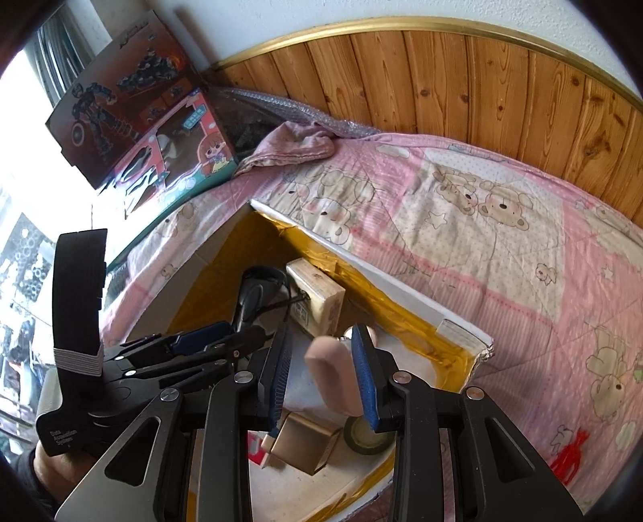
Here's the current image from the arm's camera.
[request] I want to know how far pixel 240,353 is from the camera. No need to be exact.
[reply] about 16 centimetres
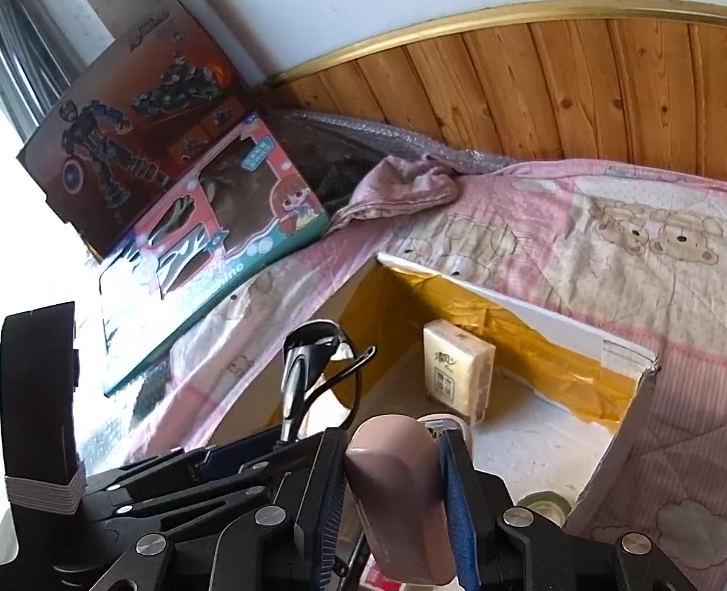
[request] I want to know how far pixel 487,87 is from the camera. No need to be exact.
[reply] about 46 centimetres
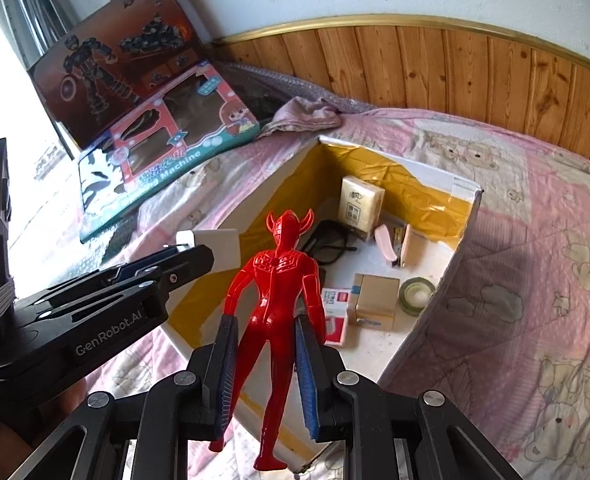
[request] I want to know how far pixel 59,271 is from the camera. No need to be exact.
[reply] about 51 centimetres
